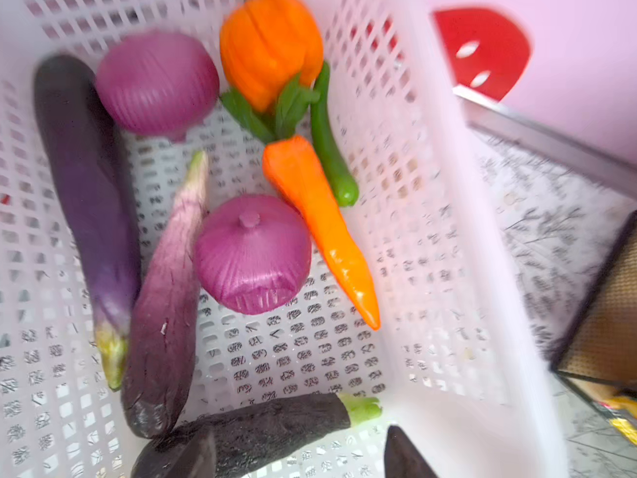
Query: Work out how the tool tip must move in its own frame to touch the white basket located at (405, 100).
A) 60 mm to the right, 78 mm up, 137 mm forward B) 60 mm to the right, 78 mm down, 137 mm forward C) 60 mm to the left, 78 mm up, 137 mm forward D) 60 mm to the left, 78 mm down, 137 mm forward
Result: A
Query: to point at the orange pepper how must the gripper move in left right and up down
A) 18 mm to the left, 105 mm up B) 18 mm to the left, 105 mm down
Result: A
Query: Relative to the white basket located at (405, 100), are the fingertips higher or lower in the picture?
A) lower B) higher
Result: A
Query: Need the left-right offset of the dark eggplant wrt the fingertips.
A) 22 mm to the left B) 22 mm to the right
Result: A
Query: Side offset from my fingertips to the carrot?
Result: 14 mm to the right
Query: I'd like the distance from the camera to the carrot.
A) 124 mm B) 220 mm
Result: B
